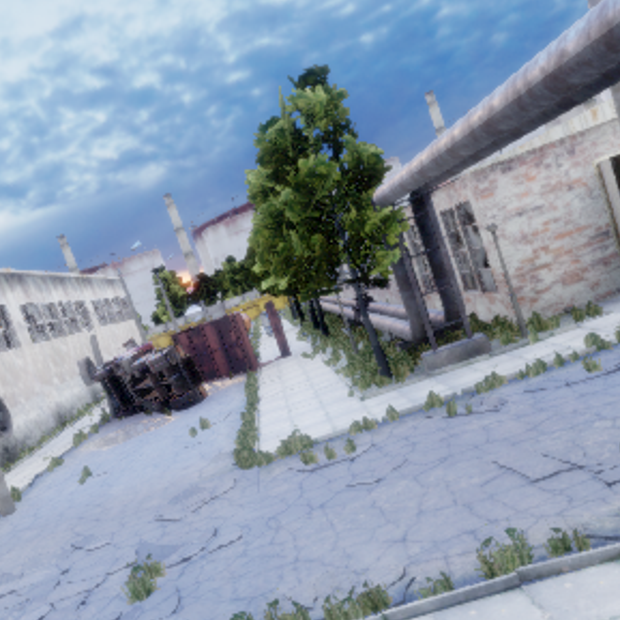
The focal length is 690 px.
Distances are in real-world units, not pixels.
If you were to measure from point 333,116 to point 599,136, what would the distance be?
7.94m

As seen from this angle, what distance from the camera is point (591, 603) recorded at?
6.90 metres

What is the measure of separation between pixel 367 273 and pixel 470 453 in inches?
407

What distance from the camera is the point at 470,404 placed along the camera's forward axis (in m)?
14.7

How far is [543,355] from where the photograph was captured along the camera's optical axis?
705 inches

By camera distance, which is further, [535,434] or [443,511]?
[535,434]

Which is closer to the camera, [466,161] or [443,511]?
[443,511]

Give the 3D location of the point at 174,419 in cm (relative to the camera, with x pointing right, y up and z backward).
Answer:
(-570, -464, -2784)

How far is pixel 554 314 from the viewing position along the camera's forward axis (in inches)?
901

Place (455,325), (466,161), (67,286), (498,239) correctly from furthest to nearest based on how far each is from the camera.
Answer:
(67,286), (498,239), (455,325), (466,161)

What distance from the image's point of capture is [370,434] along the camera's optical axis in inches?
619

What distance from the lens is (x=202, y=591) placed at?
9748 millimetres

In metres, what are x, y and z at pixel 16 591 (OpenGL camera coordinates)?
(-5.68, -5.46, -12.08)

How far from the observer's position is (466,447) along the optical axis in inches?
502

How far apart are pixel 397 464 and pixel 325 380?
1227 cm

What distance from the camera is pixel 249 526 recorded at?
1196 cm

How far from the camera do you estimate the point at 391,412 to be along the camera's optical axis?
16200mm

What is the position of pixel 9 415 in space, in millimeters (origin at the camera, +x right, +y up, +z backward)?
(-14551, -5102, -31038)

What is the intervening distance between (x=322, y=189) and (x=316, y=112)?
2.19 meters

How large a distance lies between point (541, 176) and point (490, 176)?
1505 millimetres

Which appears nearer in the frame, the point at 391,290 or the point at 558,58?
the point at 558,58

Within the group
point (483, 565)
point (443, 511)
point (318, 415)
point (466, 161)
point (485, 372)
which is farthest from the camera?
point (318, 415)

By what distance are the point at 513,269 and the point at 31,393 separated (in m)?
26.5
